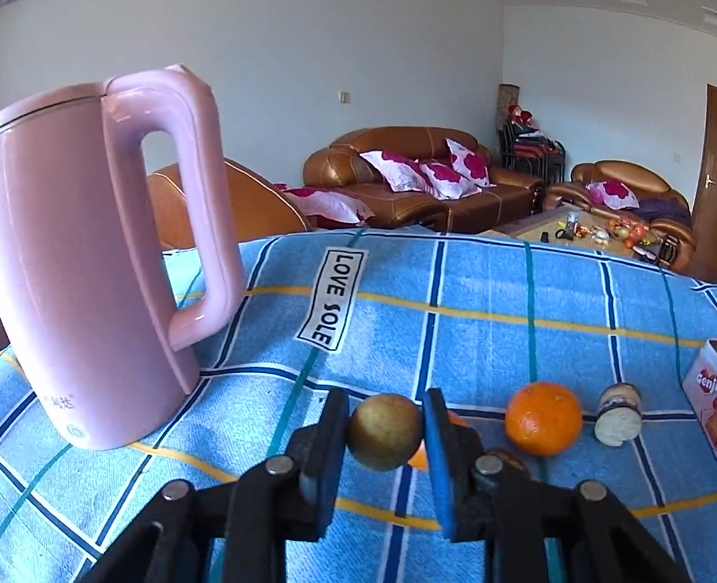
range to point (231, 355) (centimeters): 25.2
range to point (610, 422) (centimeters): 15.8
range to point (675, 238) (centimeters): 200.2
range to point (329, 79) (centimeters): 220.2
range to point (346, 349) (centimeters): 24.1
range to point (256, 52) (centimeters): 177.8
